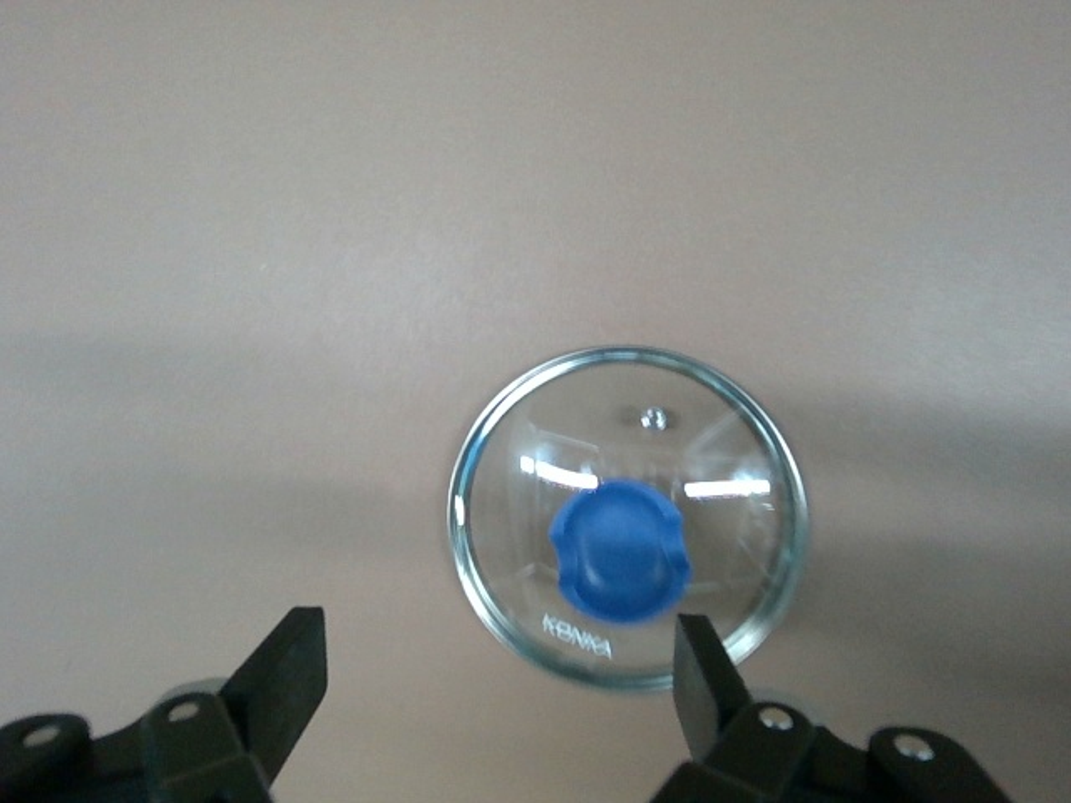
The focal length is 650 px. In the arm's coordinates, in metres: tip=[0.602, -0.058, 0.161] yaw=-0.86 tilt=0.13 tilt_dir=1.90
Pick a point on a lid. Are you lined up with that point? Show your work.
Lid: pixel (626, 489)
Where the gripper would land: (548, 542)
Gap right in the picture ≈ 0.034 m
Gap up in the picture ≈ 0.022 m
Picture right, in the arm's axes = (cos(yaw), sin(yaw)) = (cos(-0.86), sin(-0.86)) = (0.652, -0.758)
Picture up, in the arm's axes = (-sin(yaw), cos(yaw)) = (0.758, 0.652)
Move = gap right · picture right + gap up · picture up = 0.034 · (0.652, -0.758) + 0.022 · (0.758, 0.652) = (0.039, -0.011) m
Target = tip + move = (0.602, -0.058) + (0.039, -0.011) = (0.641, -0.069) m
Length of the move = √(0.039² + (-0.011)²) = 0.041 m
Lined up (within 0.02 m)? 0.041 ≥ 0.02, so no
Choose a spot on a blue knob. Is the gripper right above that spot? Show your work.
Blue knob: pixel (614, 534)
Where the gripper would land: (548, 542)
Gap right in the picture ≈ 0.028 m
Gap up in the picture ≈ 0.004 m
Picture right, in the arm's axes = (cos(yaw), sin(yaw)) = (cos(-0.86), sin(-0.86)) = (0.652, -0.758)
Picture up, in the arm's axes = (-sin(yaw), cos(yaw)) = (0.758, 0.652)
Move = gap right · picture right + gap up · picture up = 0.028 · (0.652, -0.758) + 0.004 · (0.758, 0.652) = (0.021, -0.019) m
Target = tip + move = (0.602, -0.058) + (0.021, -0.019) = (0.623, -0.077) m
Length of the move = √(0.021² + (-0.019)²) = 0.028 m
Lined up (within 0.02 m)? 0.028 ≥ 0.02, so no
